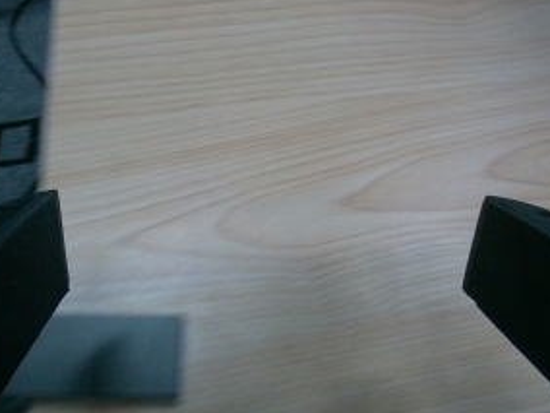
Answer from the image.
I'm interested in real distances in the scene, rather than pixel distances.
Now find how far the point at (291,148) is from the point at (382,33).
9.0 centimeters
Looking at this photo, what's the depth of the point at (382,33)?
20.4 centimeters
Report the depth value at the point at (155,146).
14.7 centimeters
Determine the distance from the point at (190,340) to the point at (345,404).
4.2 centimeters
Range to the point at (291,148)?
15.4 centimeters
